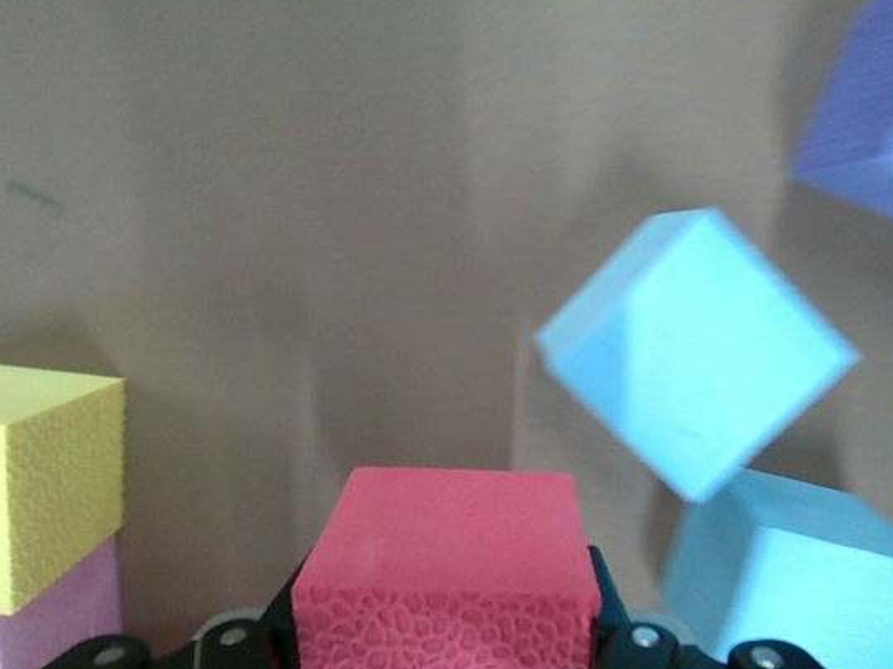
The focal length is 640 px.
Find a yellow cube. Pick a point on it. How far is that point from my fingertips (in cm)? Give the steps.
Where the fingertips would meet: pixel (455, 599), depth ≈ 16.4 cm
Yellow cube: pixel (35, 482), depth ≈ 19.7 cm
Forward = object depth - fingertip depth = 19.7 - 16.4 = 3.3 cm
Right of the fingertips ≈ -13.2 cm
Down from the fingertips ≈ -2.3 cm
Straight-line distance = sqrt(forward^2 + right^2 + down^2) = sqrt(3.3^2 + (-13.2)^2 + (-2.3)^2) = 13.8 cm
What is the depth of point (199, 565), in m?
0.25
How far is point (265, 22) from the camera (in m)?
0.21
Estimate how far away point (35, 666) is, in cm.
20.9
